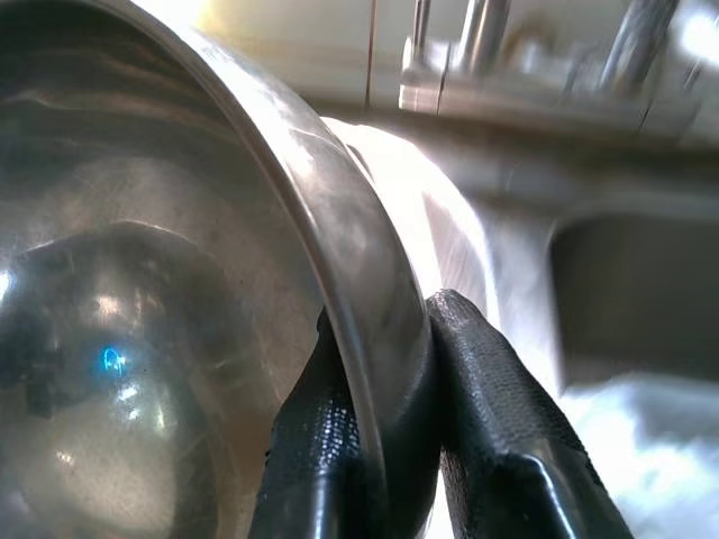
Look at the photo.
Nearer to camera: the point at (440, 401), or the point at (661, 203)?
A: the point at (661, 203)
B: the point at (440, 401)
B

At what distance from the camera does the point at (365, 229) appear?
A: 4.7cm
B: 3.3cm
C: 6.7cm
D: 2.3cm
C

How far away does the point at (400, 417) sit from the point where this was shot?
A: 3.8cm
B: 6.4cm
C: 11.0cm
B

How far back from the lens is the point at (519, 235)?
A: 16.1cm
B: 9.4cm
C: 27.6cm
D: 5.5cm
C

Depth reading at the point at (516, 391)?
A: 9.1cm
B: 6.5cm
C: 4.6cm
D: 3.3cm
B

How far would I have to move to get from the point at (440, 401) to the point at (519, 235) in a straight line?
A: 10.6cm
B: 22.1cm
B

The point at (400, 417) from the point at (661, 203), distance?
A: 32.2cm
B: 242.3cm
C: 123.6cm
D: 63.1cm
A

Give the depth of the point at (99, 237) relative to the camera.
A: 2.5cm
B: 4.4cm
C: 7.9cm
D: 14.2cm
D

